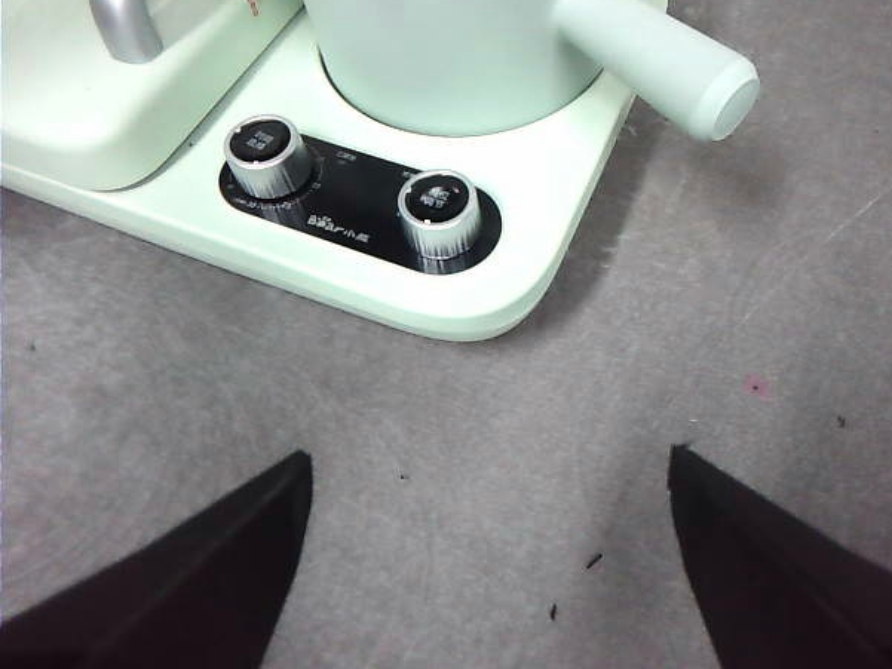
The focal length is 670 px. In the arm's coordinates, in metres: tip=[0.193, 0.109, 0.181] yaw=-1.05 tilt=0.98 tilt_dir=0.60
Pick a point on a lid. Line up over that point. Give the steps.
Lid: at (94, 120)
Where the gripper would land: (535, 631)
Gap right in the picture: about -0.178 m
Gap up in the picture: about 0.185 m
Picture right, in the arm's axes = (cos(yaw), sin(yaw)) = (cos(-1.05), sin(-1.05)) = (0.498, -0.867)
Picture up, in the arm's axes = (-sin(yaw), cos(yaw)) = (0.867, 0.498)
Move = gap right * picture right + gap up * picture up = -0.178 * (0.498, -0.867) + 0.185 * (0.867, 0.498) = (0.072, 0.246) m
New position = tip + move = (0.193, 0.109) + (0.072, 0.246) = (0.265, 0.355) m
Length of the move = sqrt(0.072^2 + 0.246^2) = 0.256 m
Already lined up (within 0.02 m)? 0.256 >= 0.02, so no
